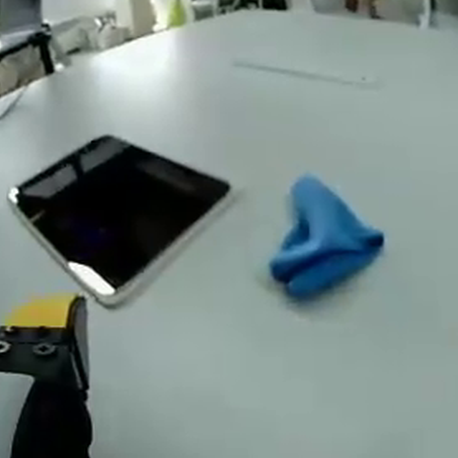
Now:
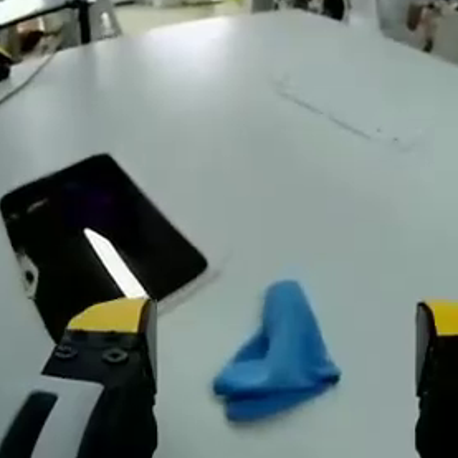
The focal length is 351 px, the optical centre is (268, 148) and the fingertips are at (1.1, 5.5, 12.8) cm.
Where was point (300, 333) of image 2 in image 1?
[334, 210]
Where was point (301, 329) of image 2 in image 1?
[335, 208]
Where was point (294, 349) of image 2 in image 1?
[334, 221]
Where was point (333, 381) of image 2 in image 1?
[378, 244]
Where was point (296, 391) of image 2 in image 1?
[348, 253]
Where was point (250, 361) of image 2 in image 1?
[295, 246]
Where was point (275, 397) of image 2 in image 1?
[330, 263]
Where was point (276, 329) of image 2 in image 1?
[312, 212]
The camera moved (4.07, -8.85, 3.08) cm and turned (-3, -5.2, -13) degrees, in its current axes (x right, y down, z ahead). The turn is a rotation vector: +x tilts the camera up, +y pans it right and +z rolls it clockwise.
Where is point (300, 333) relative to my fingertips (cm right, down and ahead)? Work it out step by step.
Same point in image 1: (334, 210)
Lens distortion: too large to triangulate
Depth by eye ≈ 22.9 cm
Right of the camera ≈ 2.3 cm
Down from the camera ≈ 13.4 cm
Offset = (right, down, depth) - fingertips = (2.3, 13.4, 22.9) - (1.1, 5.5, 12.8) = (1.2, 7.9, 10.1) cm
Between the fingers? no
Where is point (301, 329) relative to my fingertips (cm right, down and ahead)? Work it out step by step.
Same point in image 1: (335, 208)
Lens distortion: too large to triangulate
Depth by eye ≈ 23.2 cm
Right of the camera ≈ 2.4 cm
Down from the camera ≈ 13.3 cm
Offset = (right, down, depth) - fingertips = (2.4, 13.3, 23.2) - (1.1, 5.5, 12.8) = (1.3, 7.8, 10.4) cm
Between the fingers? no
